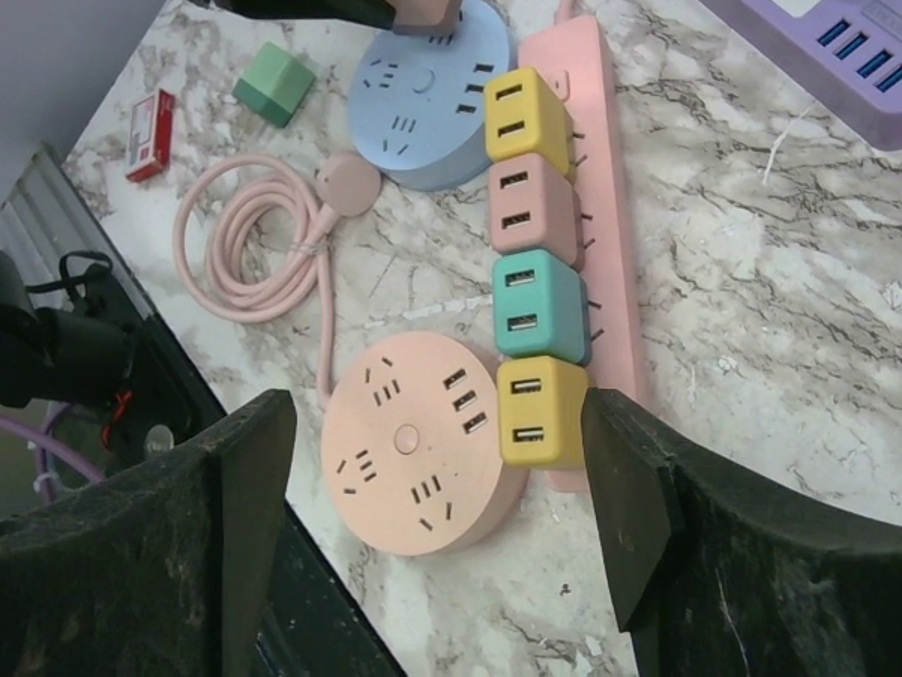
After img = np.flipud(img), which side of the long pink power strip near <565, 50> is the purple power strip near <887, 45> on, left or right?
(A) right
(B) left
(A) right
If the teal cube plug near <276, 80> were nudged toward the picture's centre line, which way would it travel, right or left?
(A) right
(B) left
(A) right
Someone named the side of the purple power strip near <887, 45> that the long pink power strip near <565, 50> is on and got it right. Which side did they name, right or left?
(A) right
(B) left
(B) left
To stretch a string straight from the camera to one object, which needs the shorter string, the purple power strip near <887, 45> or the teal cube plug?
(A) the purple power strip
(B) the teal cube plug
(A) the purple power strip
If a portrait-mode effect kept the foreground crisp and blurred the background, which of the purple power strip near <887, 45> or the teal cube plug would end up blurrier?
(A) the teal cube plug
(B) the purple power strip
(A) the teal cube plug
